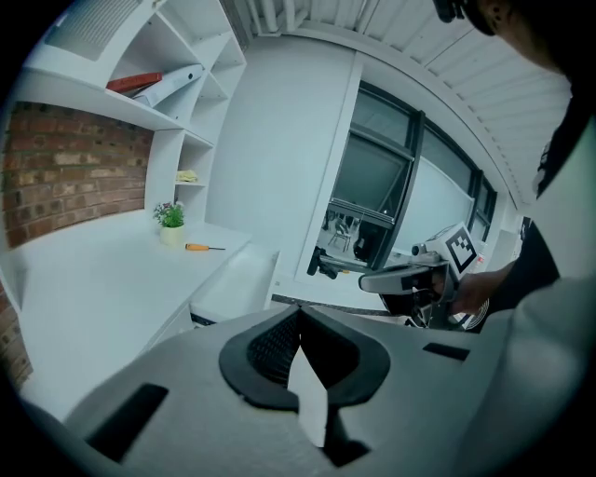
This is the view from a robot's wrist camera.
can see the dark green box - NO
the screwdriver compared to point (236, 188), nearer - the screwdriver
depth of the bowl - not visible
